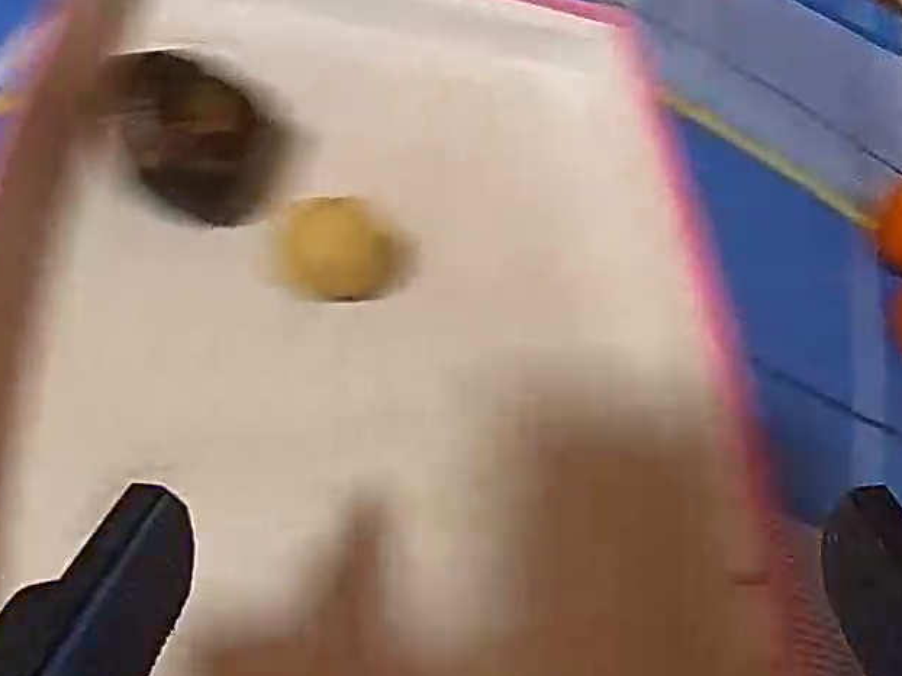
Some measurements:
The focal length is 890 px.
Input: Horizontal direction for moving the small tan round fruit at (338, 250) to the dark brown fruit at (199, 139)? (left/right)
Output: Left
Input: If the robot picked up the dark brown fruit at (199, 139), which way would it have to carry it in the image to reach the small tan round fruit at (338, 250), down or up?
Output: Down
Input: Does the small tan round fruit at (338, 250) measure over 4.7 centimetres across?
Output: No
